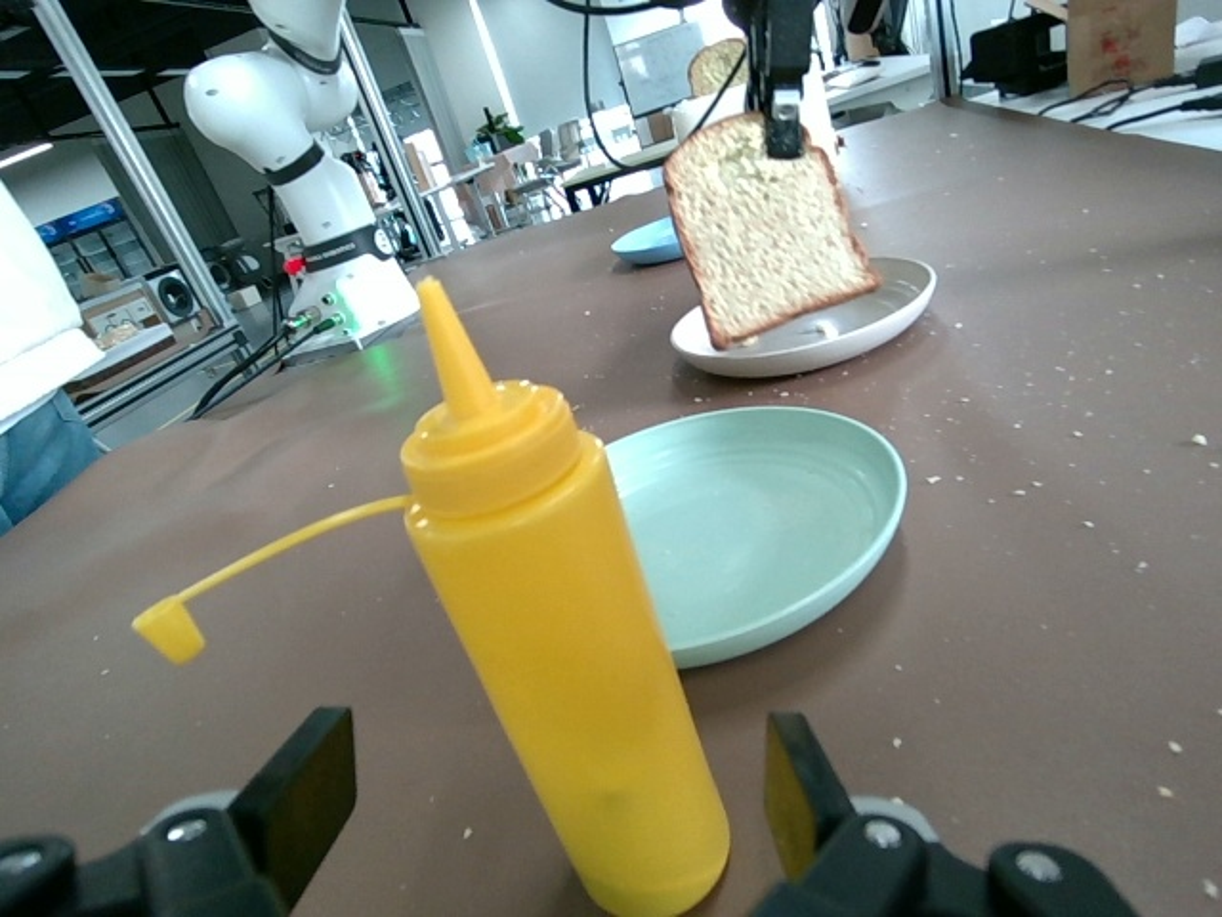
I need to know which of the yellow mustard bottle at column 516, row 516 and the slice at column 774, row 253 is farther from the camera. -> It would be the slice.
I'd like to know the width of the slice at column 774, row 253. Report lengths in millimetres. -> Looks like 111 mm.
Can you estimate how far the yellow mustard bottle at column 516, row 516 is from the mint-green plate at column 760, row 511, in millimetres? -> About 235 mm apart.
